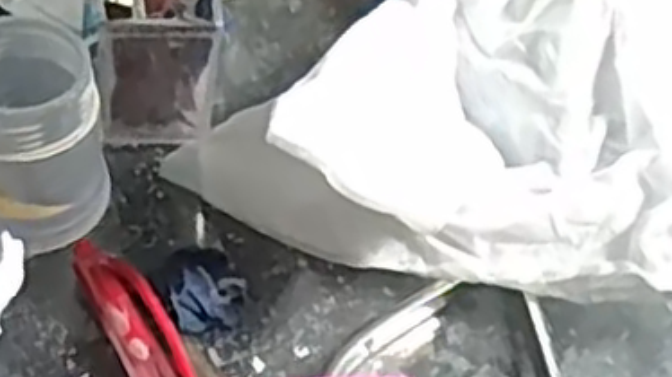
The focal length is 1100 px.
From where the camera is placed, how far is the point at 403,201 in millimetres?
272

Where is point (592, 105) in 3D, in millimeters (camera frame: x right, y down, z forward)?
(72, -24, 316)

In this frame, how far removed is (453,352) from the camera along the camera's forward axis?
0.295 metres

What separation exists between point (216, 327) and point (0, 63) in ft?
0.304

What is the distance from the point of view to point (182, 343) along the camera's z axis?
0.276 metres

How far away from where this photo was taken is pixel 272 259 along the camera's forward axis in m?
0.306

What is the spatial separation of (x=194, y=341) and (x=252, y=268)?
0.031 m

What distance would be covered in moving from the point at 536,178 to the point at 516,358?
5.0 centimetres

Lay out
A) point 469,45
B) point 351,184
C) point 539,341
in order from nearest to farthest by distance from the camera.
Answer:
point 351,184
point 539,341
point 469,45

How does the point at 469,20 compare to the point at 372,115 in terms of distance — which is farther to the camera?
the point at 469,20

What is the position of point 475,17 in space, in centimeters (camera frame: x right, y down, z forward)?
(4.1, -5.0, 32.6)

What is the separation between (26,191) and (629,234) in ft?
0.518

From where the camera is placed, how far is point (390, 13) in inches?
11.78

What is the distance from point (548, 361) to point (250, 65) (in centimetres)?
13.7

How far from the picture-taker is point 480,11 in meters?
0.325

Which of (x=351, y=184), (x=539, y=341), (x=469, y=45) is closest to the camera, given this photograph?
(x=351, y=184)

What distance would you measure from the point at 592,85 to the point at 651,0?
0.115 feet

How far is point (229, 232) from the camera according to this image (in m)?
0.306

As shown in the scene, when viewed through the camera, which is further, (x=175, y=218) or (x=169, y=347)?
(x=175, y=218)

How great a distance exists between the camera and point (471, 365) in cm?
29.3

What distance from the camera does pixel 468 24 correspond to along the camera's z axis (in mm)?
326

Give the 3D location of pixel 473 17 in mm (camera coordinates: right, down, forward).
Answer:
(40, -50, 326)

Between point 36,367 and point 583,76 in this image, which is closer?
point 36,367
